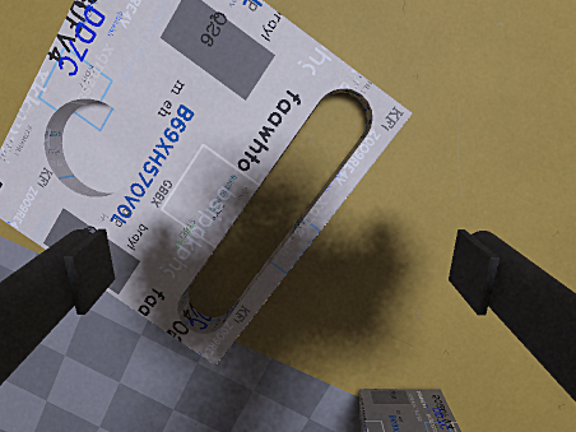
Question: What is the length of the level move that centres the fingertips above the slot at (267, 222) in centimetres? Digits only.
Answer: 1.7

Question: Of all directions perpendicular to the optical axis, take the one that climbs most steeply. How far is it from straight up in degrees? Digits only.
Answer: 76

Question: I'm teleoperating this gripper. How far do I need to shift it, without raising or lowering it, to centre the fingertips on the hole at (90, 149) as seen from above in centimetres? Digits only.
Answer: 11.2

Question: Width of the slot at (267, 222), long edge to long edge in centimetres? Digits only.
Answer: 2.9

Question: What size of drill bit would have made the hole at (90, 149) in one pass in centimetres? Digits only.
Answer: 5.1

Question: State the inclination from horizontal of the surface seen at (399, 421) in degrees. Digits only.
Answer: 90

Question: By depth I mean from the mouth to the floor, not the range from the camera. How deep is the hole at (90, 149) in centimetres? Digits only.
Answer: 1.3

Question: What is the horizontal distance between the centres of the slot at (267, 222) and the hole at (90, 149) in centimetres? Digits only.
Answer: 10.1

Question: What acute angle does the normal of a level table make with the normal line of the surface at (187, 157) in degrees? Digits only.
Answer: 0

